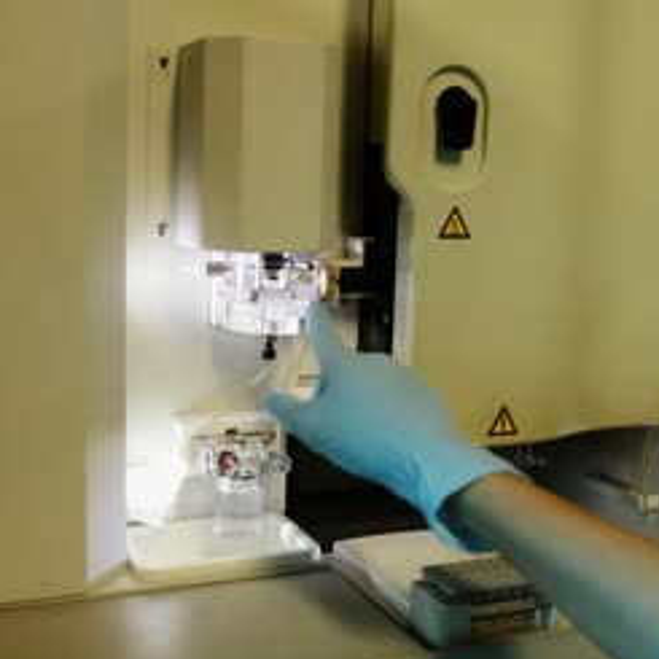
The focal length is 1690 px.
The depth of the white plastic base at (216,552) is 1.41 metres.
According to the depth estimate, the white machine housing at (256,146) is 1.33 metres from the camera.
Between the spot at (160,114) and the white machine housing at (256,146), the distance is 0.14 metres.
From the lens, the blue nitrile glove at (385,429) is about 1.22 metres away.
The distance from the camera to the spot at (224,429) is 1.45 metres.
